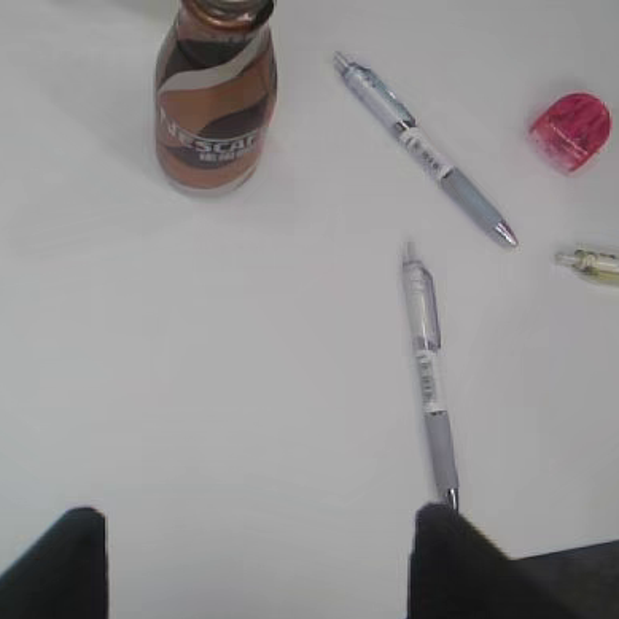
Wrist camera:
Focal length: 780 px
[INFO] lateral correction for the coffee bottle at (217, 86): left
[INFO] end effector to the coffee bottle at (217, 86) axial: 0.248 meters
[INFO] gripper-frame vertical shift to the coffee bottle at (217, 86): 0.060 meters up
